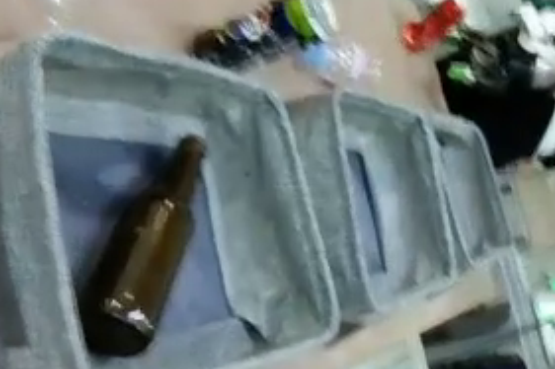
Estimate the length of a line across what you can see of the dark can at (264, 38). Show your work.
Real size ≈ 4.7 cm
Endpoints: (255, 11), (271, 59)
Size in pixels = √((271 − 255)² + (59 − 11)²) = 51 px
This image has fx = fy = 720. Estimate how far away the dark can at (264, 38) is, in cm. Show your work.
Distance from the camera = focal length × real size ÷ size in pixels = 720 × 4.7 ÷ 51 = 66.4 cm
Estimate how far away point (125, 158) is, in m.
0.539
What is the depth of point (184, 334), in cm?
53.5
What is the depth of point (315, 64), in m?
0.878
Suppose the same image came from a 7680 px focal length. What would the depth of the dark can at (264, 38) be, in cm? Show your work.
Distance from the camera = focal length × real size ÷ size in pixels = 7680 × 4.7 ÷ 51 = 707.8 cm
